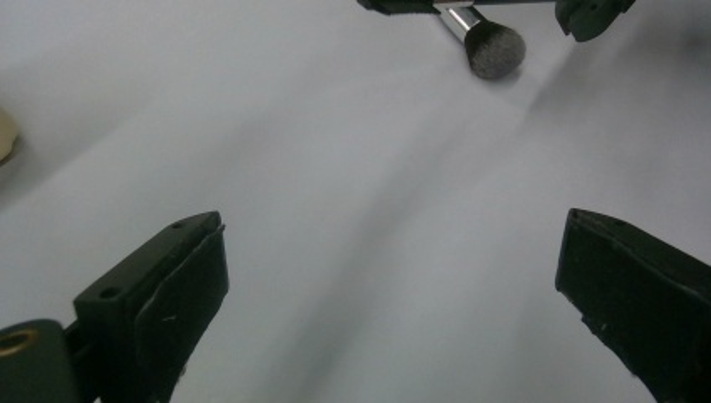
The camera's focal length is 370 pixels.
Q1. Depth of point (218, 167) from the viewer? Use a full sentence.
A1. Measured from the camera, point (218, 167) is 0.196 meters away.

Q2. How far apart, point to point, are point (192, 86) and point (218, 167)? Use a full sentence.
A2. Point (192, 86) and point (218, 167) are 0.065 meters apart.

Q3. How far into the scene is point (192, 86), counting from the camera? Use a full sentence.
A3. The distance from the camera to point (192, 86) is 0.223 meters.

Q4. Tell me how far it is between point (544, 183) and point (490, 123). Use a full sentence.
A4. The estimated distance from point (490, 123) to point (544, 183) is 0.049 meters.

Q5. Please compute the straight-line distance between point (666, 269) and point (128, 64). Use a full sentence.
A5. The 3D distance between point (666, 269) and point (128, 64) comes to 0.277 meters.

Q6. Is it point (128, 64) or point (666, 269) that's closer to the camera? Use a full sentence.
A6. Between point (128, 64) and point (666, 269), the one more in the foreground is point (666, 269).

Q7. In terms of distance to the camera, which is greater: point (490, 123) or point (626, 49)? Use a full sentence.
A7. When point (490, 123) and point (626, 49) are compared by camera distance, the farther is point (626, 49).

